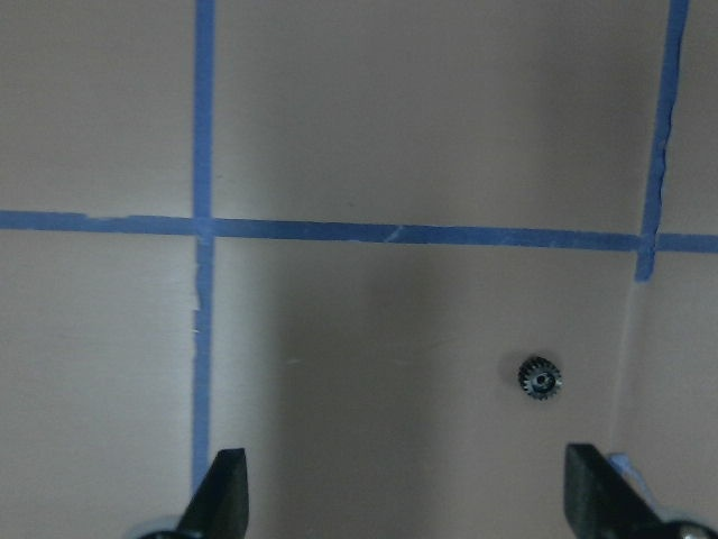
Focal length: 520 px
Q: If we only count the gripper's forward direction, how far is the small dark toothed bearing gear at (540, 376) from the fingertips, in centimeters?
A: Roughly 13.5 cm.
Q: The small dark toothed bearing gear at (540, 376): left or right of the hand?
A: Right, judging by the image.
